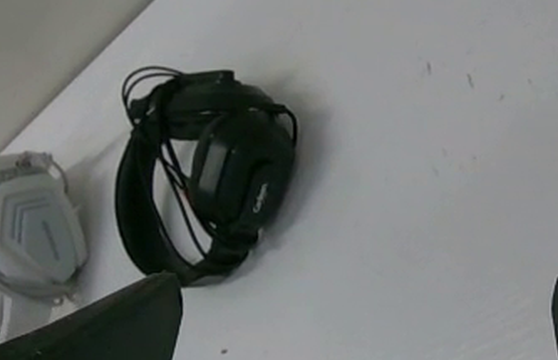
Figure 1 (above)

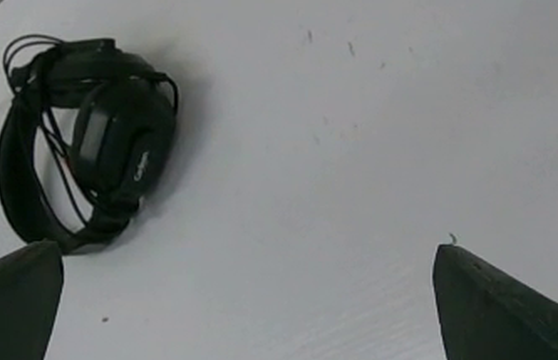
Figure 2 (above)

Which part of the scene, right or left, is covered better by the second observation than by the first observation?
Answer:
Right
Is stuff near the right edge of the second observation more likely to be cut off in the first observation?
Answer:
Yes
